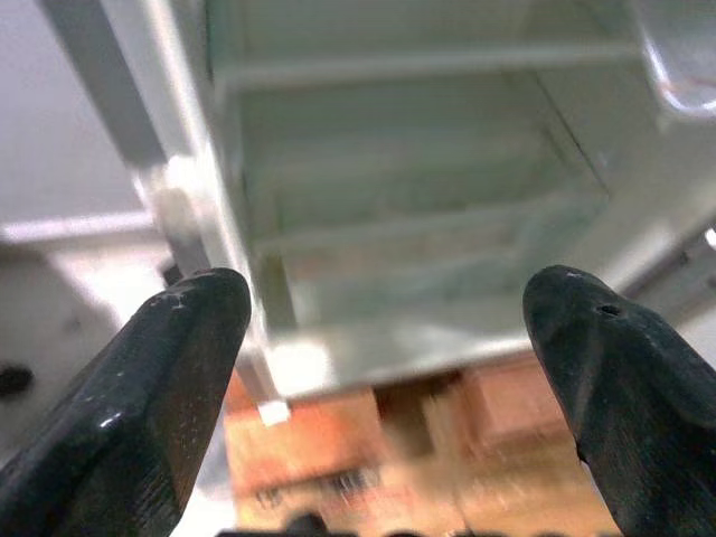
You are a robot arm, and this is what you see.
Find the depth of the point at (399, 497). Approximately 0.724 meters
In three-dimensional space, how far apart are the point at (697, 161) and the point at (471, 382)? Approximately 0.405 meters
how far away is the point at (642, 347) from the camera in this shot Approximately 0.067 meters
How far off is the point at (33, 234) from whoever took this picture? Approximately 0.808 meters
The point at (471, 382) and the point at (697, 161): which of them is farther from the lens? The point at (471, 382)
Work out which of the point at (623, 159) and the point at (252, 482) is closer to the camera. The point at (623, 159)
